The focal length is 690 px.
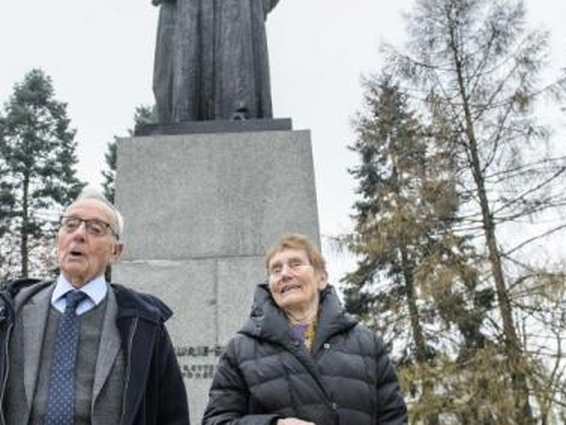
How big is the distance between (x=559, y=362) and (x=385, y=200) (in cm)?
541

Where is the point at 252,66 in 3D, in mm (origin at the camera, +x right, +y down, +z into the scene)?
(-272, -1302, 6133)

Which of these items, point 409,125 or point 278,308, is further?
point 409,125

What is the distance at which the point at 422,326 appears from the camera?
53.3ft

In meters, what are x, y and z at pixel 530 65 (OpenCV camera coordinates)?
(5.50, -3.30, 15.84)

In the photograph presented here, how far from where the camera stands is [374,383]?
8.81ft

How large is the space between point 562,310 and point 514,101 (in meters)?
4.90

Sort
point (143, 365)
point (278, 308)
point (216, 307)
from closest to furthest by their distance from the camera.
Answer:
point (143, 365)
point (278, 308)
point (216, 307)

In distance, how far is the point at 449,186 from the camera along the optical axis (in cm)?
1509

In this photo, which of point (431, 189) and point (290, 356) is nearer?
point (290, 356)

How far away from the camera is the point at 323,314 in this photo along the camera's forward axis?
2.79m

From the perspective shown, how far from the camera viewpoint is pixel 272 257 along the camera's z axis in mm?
2936

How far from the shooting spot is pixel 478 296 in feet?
47.2

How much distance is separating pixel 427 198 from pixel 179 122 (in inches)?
408

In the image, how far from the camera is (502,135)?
15432mm

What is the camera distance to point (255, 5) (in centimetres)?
640

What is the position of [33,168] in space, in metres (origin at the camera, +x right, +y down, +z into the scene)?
(-9.13, -1.59, 24.65)

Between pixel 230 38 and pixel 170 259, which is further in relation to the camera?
pixel 230 38

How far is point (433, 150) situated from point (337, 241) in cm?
317

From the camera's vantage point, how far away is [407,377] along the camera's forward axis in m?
13.8

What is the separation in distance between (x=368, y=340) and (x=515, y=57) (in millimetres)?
14582

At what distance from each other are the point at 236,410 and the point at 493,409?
10976 millimetres

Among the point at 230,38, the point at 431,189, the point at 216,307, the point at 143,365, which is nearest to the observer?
the point at 143,365
